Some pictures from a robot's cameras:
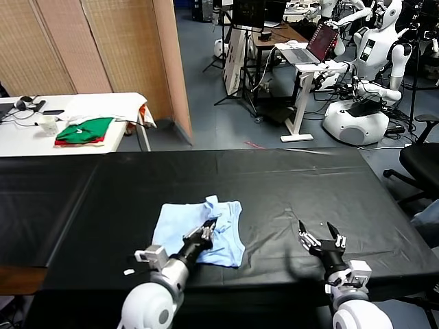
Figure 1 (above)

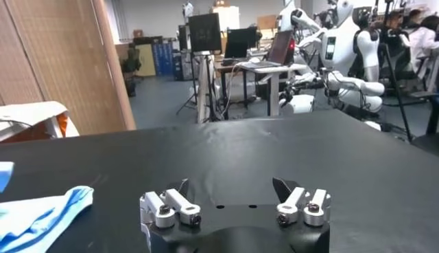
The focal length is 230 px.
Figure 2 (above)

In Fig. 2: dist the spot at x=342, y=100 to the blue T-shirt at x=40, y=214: 1.90 m
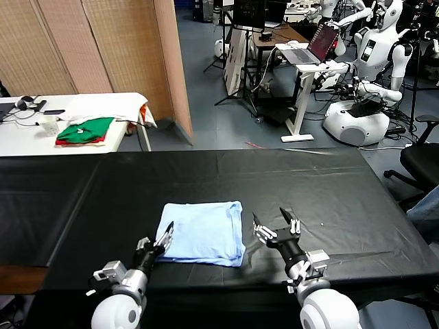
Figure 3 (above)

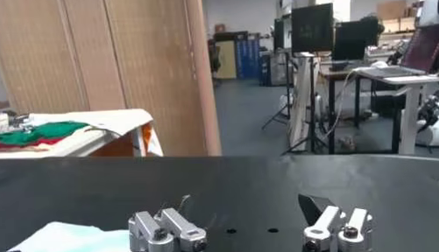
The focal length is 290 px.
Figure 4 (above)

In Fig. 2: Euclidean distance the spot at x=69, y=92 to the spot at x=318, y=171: 1.94 m
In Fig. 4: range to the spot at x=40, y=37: 2.11 m
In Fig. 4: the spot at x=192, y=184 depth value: 0.57 m
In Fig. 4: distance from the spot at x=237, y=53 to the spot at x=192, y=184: 6.33 m
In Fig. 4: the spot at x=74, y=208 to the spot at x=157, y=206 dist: 0.16 m
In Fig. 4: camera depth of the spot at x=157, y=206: 0.50 m
